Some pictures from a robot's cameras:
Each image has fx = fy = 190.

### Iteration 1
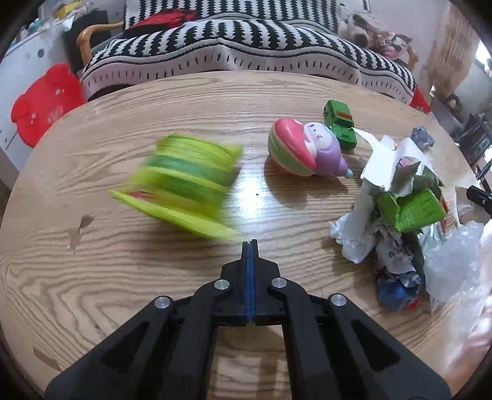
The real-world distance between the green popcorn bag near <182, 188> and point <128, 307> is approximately 9.7 cm.
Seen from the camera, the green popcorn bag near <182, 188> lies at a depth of 10.0 cm.
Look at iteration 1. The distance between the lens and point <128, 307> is 10.0 cm.

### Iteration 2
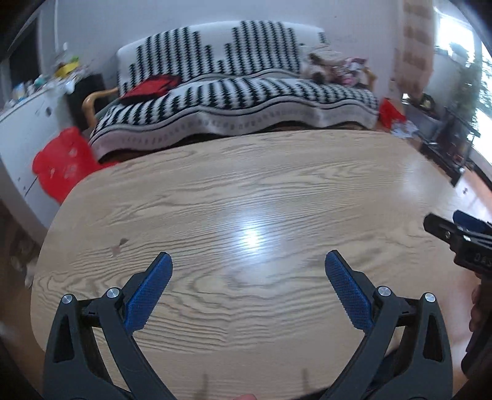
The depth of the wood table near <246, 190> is 33.7 cm.
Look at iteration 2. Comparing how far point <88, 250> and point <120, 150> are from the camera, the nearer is point <88, 250>.
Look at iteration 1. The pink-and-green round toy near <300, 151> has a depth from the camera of 13.0 cm.
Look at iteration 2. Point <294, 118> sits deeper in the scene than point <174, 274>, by 59.9 cm.
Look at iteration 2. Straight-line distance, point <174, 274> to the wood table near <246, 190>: 18.6 cm.
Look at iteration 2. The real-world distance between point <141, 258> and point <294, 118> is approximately 85.3 cm.
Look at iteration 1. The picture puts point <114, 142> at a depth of 18.1 cm.
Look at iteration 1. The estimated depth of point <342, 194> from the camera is 15.9 cm.
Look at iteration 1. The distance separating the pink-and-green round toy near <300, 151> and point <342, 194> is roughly 6.5 cm.
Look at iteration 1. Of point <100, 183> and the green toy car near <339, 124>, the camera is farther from the green toy car near <339, 124>.
